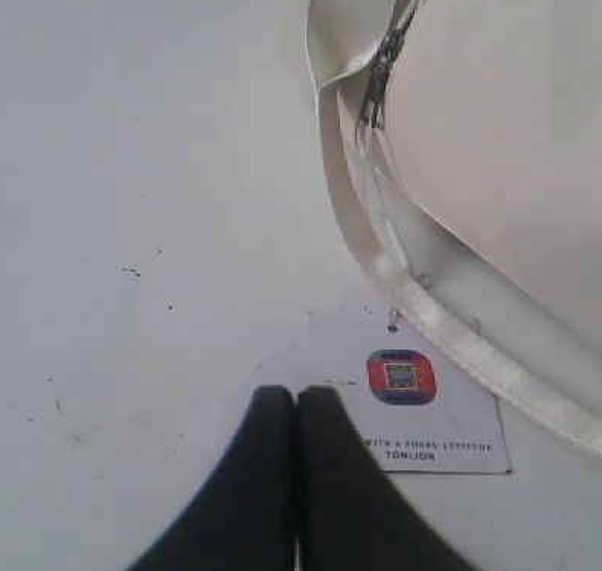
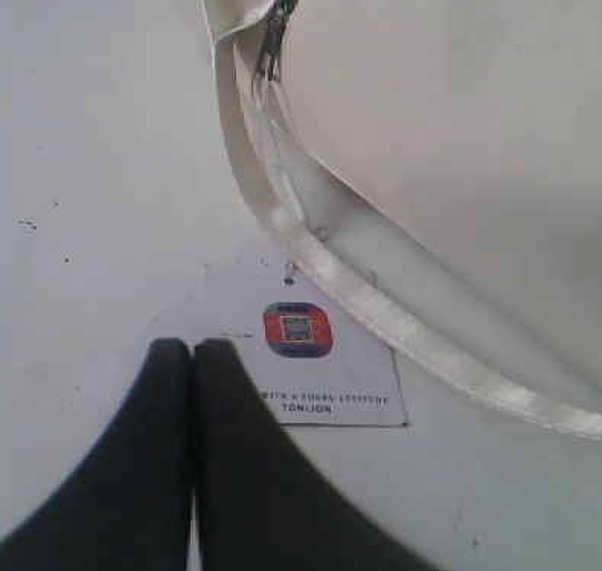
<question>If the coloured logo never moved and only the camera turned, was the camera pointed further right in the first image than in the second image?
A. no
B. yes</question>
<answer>A</answer>
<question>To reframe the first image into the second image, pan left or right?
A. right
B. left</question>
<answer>A</answer>
